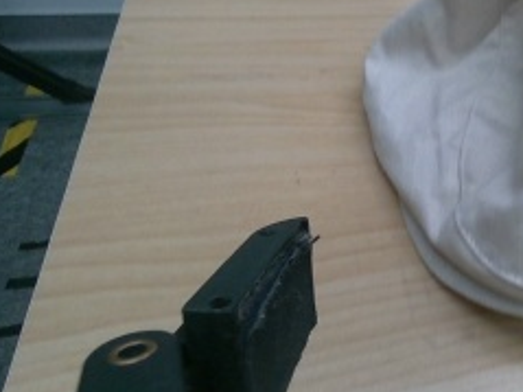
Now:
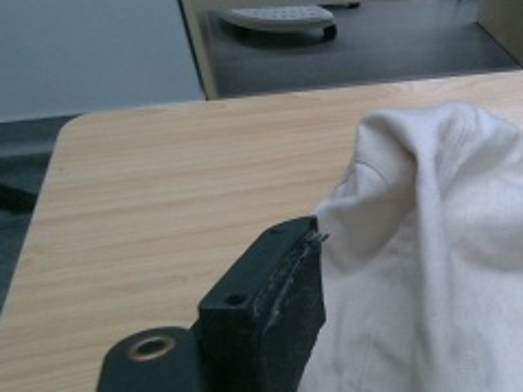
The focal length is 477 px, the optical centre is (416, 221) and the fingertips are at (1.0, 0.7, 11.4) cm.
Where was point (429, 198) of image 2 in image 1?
out of view
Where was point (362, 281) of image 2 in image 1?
[457, 75]
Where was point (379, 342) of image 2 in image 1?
[481, 112]
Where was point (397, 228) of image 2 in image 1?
[499, 21]
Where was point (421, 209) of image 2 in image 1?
out of view
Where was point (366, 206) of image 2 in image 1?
out of view
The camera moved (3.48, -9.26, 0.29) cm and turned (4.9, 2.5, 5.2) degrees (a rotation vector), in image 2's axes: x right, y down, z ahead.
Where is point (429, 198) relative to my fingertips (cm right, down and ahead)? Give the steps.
Same point in image 1: out of view, so can't triangulate
Estimated depth: about 21.2 cm
Right of the camera = (x - centre x) * depth / focal length = (429 - 416) * 21.2 / 477 = 0.6 cm
Down from the camera = (y - centre y) * depth / focal length = (198 - 221) * 21.2 / 477 = -1.0 cm
From the fingertips = (right, down, depth) - fingertips = (0.6, -1.0, 21.2) - (1.0, 0.7, 11.4) = (-0.4, -1.7, 9.8) cm
Is that point where the fingertips would close? no
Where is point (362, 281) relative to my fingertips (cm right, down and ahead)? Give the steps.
Same point in image 1: (457, 75)
Lens distortion: small
Corrected for the turn = (457, 75) rotated by (-4.9, -2.5, -5.2) degrees = (424, 117)
Parallax in y = 117 - 281 = -164 px
Pixels from centre = 117 - 221 = -104 px
Depth = (focal length * move down - pixels from centre * move ahead) / parallax = (477 * (-9.26) - (-104) * 0.29) / (-164) = (-4417.02 - (-30.16)) / (-164) = -4386.86 / (-164) = 26.7 cm
Right of the camera = (x - centre x) * depth / focal length = (362 - 416) * 26.7 / 477 = -3.0 cm
Down from the camera = (y - centre y) * depth / focal length = (281 - 221) * 26.7 / 477 = 3.4 cm
From the fingertips = (right, down, depth) - fingertips = (-3.0, 3.4, 26.7) - (1.0, 0.7, 11.4) = (-4.0, 2.7, 15.3) cm
Is that point where the fingertips would close? no
